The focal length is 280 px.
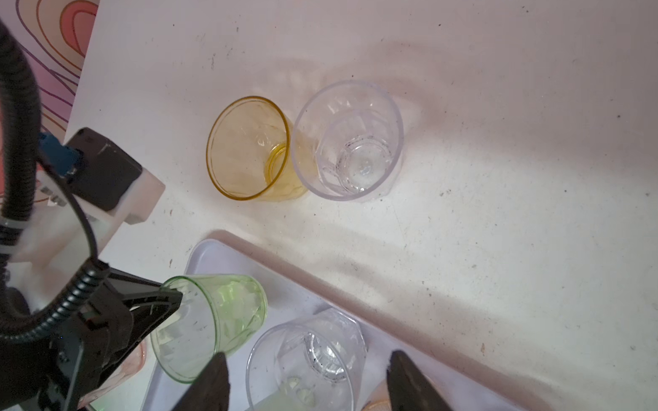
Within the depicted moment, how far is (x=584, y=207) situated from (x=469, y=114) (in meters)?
0.111

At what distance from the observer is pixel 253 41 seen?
0.358 meters

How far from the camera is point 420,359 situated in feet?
0.835

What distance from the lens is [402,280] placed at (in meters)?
0.271

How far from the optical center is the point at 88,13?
49.3 cm

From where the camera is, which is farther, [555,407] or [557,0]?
[557,0]

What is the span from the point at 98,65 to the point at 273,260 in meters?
0.461

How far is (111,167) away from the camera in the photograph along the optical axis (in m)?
0.151

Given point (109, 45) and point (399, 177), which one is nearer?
point (399, 177)

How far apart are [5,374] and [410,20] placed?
1.283 ft

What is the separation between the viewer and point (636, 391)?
8.54 inches

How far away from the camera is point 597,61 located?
247mm

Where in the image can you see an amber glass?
(250, 149)

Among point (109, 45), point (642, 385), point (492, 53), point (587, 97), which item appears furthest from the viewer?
point (109, 45)

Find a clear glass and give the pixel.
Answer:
(349,140)

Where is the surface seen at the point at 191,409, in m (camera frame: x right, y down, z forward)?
(-0.033, 0.045, 0.064)

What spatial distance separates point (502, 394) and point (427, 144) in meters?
0.205

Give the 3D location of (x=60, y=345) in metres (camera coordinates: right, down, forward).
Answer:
(-0.140, 0.068, 0.136)

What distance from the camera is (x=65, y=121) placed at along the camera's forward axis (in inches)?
19.99
